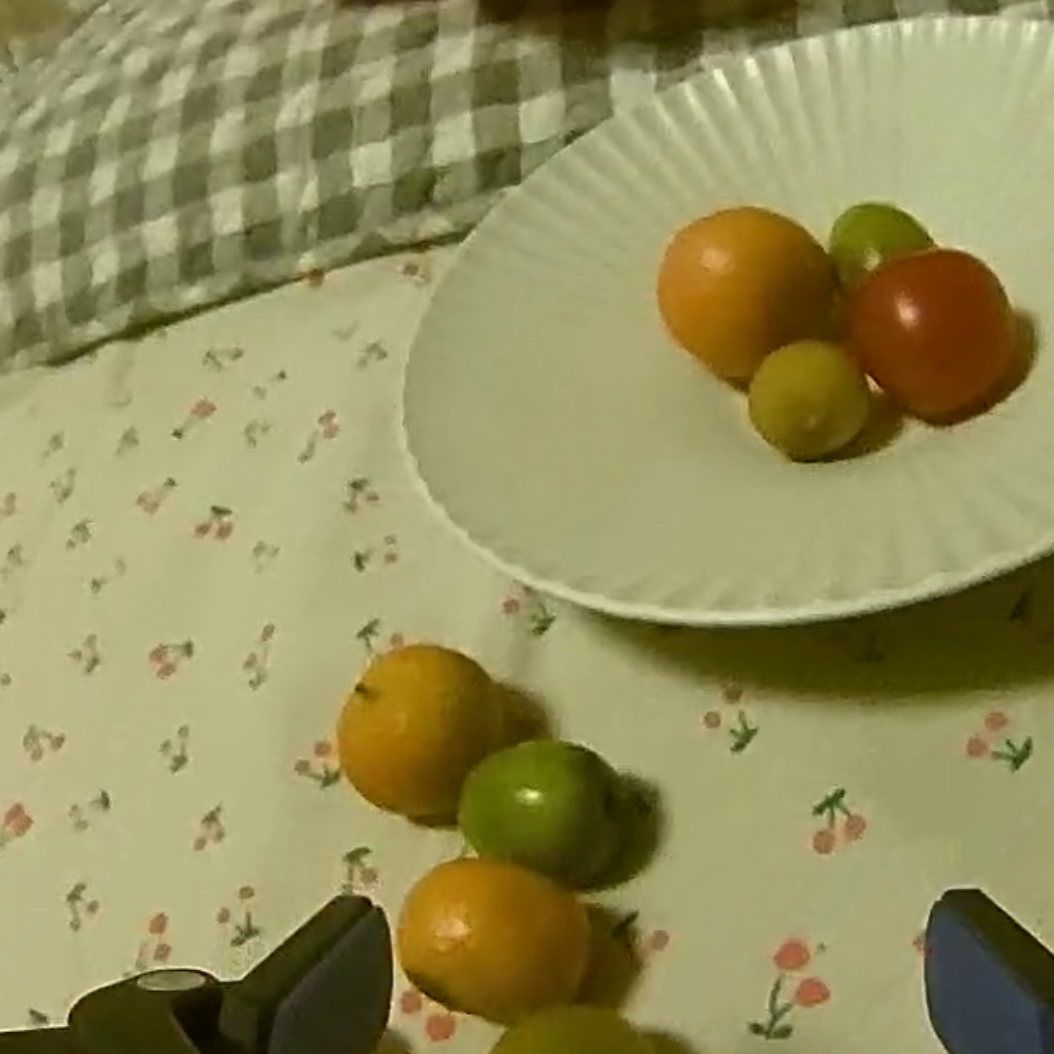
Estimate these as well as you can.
Q: Grasp planning: width of the red tomato (centimeters)? Roughly is fine. Just the number.
A: 4
Q: From this vantage point, how far off is the red tomato (centimeters)? Roughly is fine. Just the number.
A: 27
Q: Please give distance of the white plate at pixel column 592, row 523 from the red tomato at pixel column 932, row 332. I need it in centimeters. Roughly is fine. Just the number.
A: 8
Q: Distance of the orange fruit from the lens (centimeters)? Roughly is fine. Just the number.
A: 29
